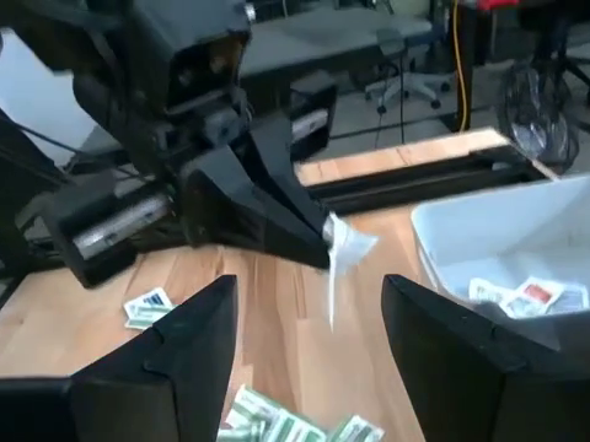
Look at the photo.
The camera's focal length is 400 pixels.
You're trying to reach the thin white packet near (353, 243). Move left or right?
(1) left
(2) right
2
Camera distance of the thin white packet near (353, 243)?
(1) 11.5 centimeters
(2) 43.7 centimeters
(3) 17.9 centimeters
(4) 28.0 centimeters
3
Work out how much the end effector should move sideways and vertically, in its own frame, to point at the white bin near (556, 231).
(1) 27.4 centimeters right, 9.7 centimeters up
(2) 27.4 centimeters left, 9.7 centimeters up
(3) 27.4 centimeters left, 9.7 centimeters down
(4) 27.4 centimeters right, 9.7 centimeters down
4
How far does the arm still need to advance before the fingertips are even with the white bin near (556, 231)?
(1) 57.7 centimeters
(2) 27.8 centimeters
2
